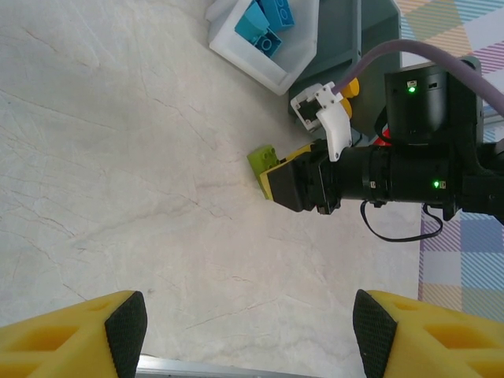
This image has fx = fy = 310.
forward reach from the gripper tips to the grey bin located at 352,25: 15.1 in
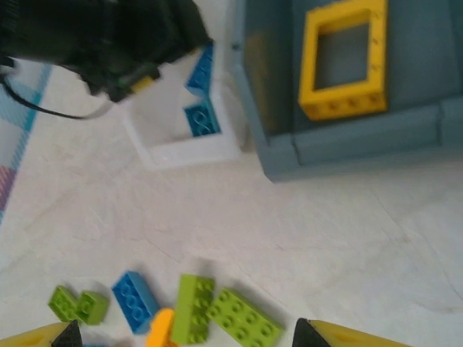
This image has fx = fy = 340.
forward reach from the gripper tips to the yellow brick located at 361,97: 8.7 in
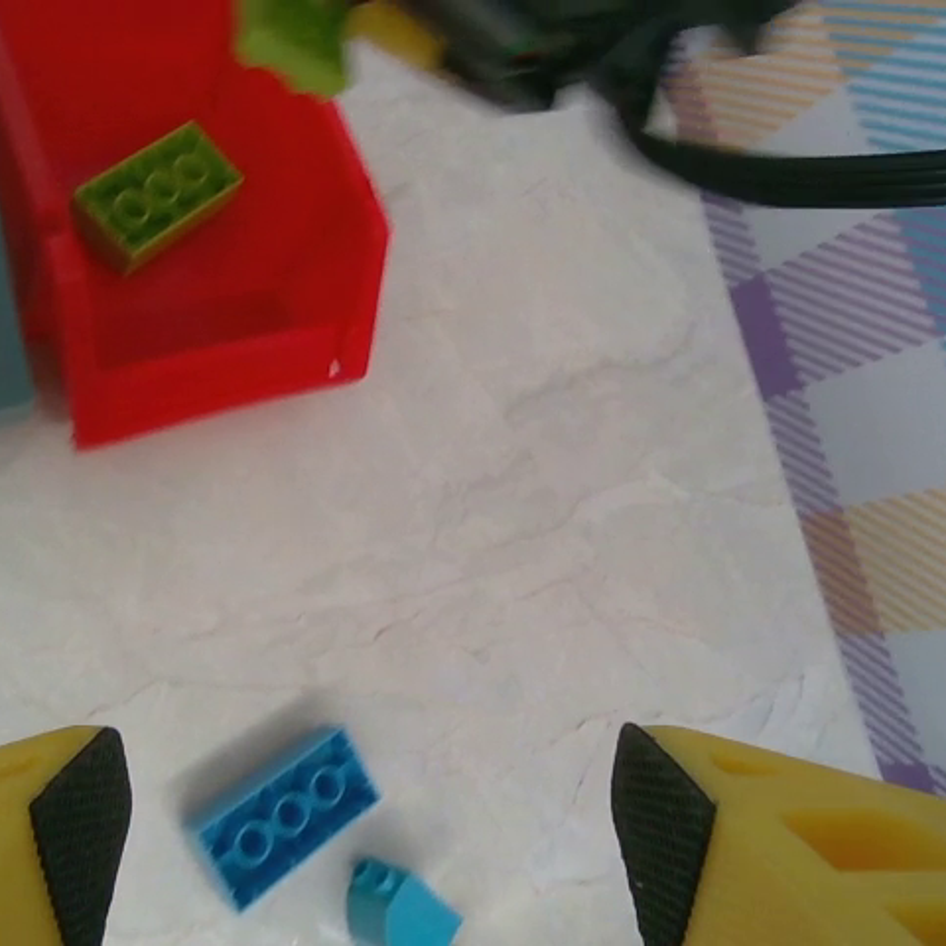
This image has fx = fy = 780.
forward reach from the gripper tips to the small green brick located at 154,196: 9.9 in
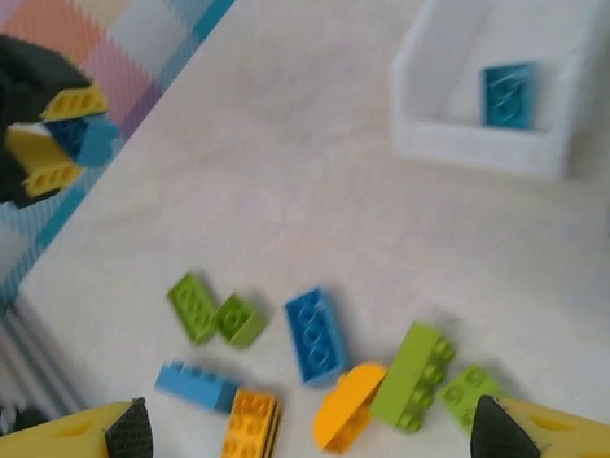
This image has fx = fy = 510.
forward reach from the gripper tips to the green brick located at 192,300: 11.9 in
